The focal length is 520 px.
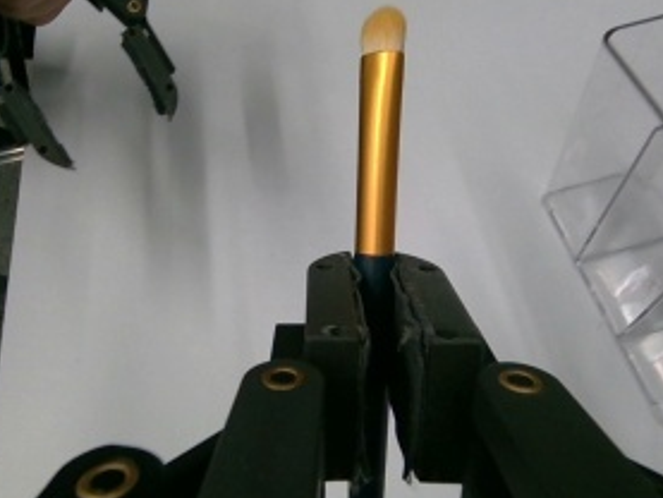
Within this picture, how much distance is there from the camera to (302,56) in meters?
0.352

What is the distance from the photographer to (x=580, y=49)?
32.8 cm

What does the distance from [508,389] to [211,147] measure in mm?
284

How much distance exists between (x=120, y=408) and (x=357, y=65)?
249 millimetres

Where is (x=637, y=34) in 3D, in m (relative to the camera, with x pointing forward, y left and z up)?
(0.193, -0.112, 0.078)

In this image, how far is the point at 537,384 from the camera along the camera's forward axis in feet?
0.227

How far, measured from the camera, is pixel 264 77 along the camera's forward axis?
0.346 metres

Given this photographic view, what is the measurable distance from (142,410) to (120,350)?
0.115 ft

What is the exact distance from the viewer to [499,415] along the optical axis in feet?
0.208

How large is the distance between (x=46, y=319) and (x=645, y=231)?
287mm

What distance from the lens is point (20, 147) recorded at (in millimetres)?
1102

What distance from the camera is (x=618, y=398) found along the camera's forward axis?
0.226 meters

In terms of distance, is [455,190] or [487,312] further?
[455,190]

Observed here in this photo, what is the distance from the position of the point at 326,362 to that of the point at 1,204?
3.950ft

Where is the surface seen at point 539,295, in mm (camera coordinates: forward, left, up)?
(253, -100, -23)

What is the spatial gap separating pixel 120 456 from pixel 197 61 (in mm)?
347

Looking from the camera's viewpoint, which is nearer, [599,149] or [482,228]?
[599,149]

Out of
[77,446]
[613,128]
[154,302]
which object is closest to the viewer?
[613,128]

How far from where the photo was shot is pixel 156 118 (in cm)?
34.0

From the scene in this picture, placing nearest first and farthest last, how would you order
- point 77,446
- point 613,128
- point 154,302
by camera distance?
1. point 613,128
2. point 77,446
3. point 154,302

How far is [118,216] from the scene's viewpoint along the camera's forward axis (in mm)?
305

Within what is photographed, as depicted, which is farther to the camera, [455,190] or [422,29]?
[422,29]

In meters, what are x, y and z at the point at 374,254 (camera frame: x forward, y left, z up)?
(0.095, -0.008, -0.001)
